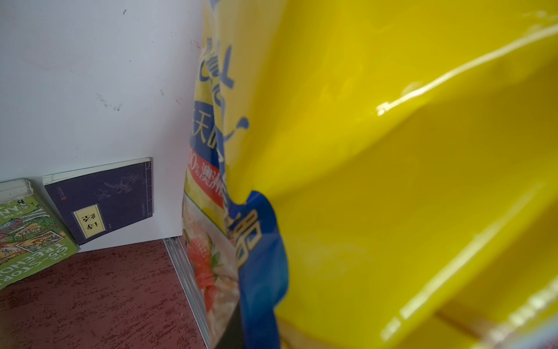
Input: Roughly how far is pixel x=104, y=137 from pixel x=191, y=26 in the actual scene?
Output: 190 millimeters
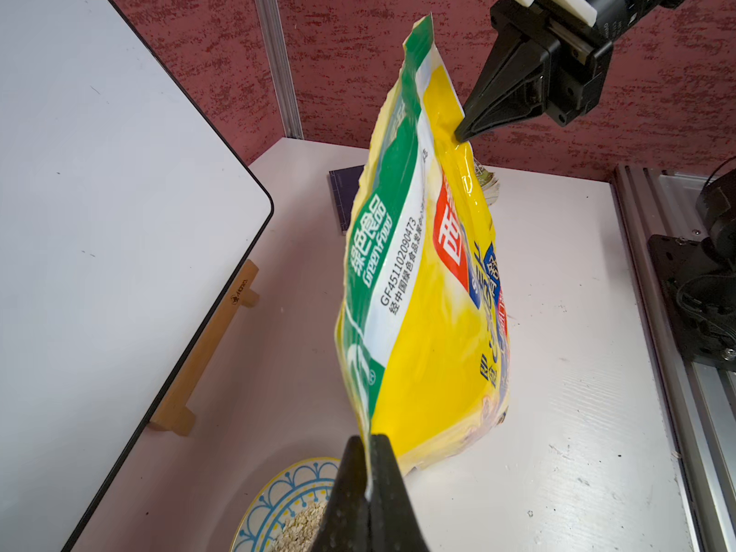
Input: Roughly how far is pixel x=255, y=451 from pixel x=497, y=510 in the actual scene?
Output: 224 millimeters
